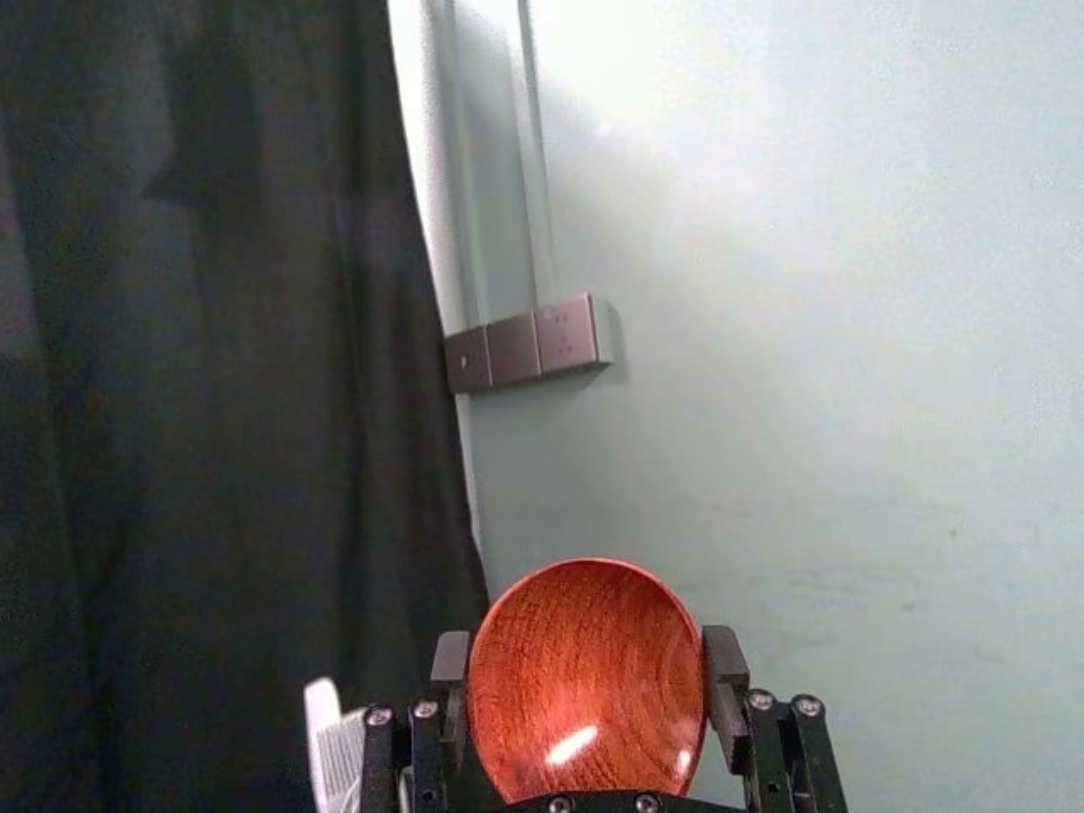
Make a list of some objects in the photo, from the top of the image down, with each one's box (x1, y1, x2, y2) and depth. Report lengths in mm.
- black curtain: [0, 0, 488, 813], 828 mm
- wall switch panel: [445, 293, 613, 393], 822 mm

